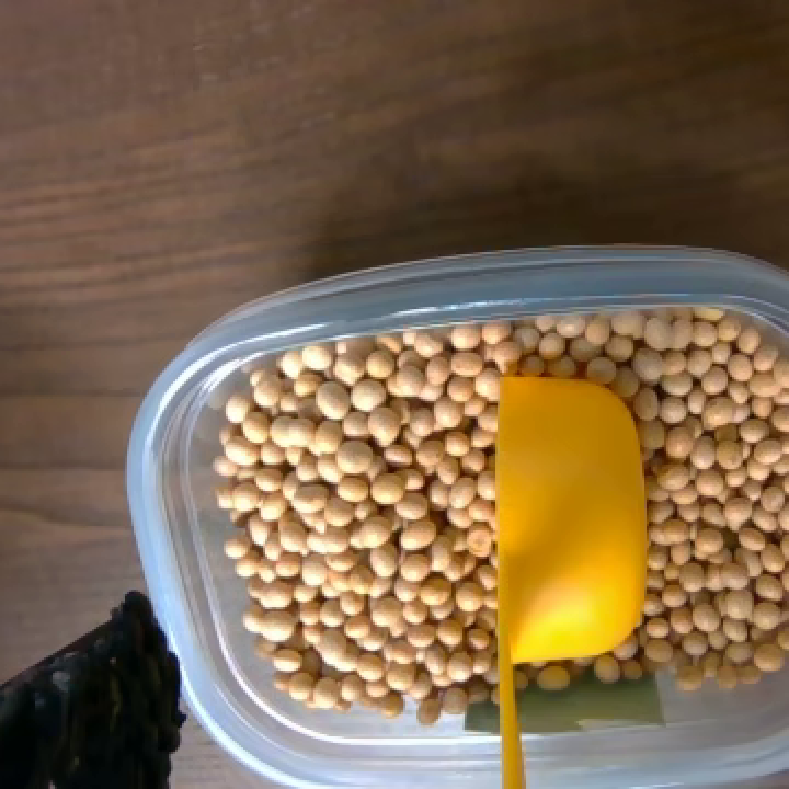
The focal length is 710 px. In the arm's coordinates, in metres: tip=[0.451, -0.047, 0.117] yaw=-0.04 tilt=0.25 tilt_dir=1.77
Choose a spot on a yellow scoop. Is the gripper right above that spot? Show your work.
Yellow scoop: at (568, 516)
Where the gripper would land: (517, 512)
Error right in the picture ≈ 0.011 m
Error up in the picture ≈ -0.002 m
Picture right, in the arm's axes = (cos(yaw), sin(yaw)) = (cos(-0.04), sin(-0.04)) = (0.999, -0.040)
Picture up, in the arm's axes = (-sin(yaw), cos(yaw)) = (0.040, 0.999)
Move = error right × picture right + error up × picture up = 0.011 × (0.999, -0.040) + (-0.002) × (0.040, 0.999) = (0.011, -0.002) m
Target = tip + move = (0.451, -0.047) + (0.011, -0.002) = (0.462, -0.049) m
Length of the move = √(0.011² + (-0.002)²) = 0.011 m
Lined up (within 0.02 m)? 0.011 < 0.02, so yes
